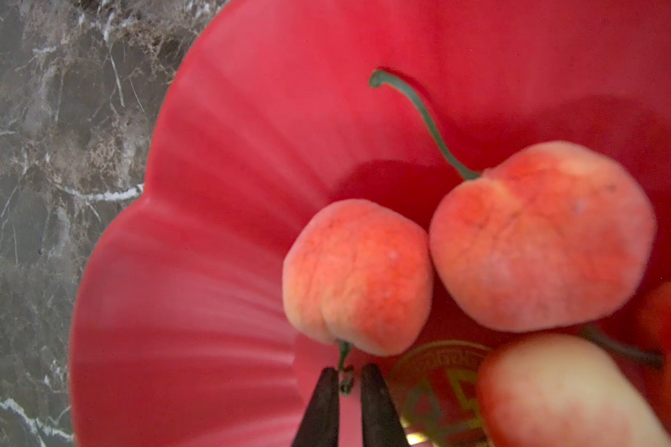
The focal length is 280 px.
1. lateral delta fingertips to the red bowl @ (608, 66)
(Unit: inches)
Right: 2.0 in.
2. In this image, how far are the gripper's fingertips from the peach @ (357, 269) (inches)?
2.0 in.
